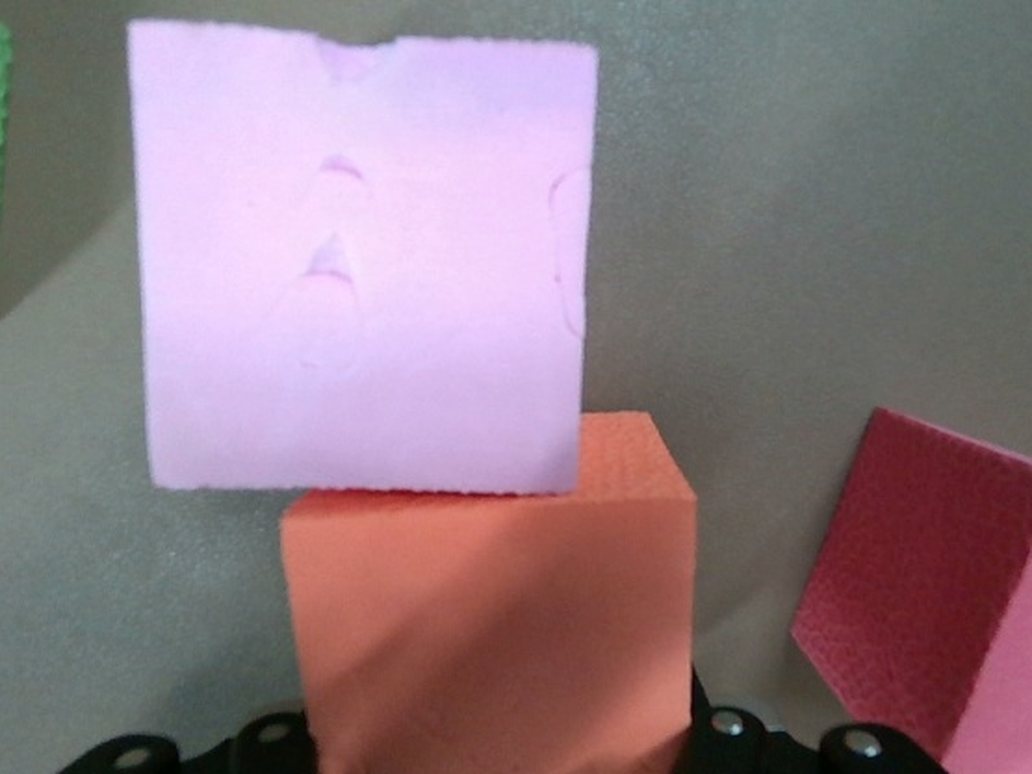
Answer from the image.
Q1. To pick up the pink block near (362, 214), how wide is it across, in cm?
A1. Approximately 5.9 centimeters.

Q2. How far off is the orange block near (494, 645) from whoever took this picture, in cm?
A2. 10.6 centimeters, roughly.

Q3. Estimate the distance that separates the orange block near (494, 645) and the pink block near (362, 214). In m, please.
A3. Around 0.064 meters, point to point.

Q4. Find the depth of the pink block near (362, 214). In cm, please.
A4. Around 9.6 centimeters.

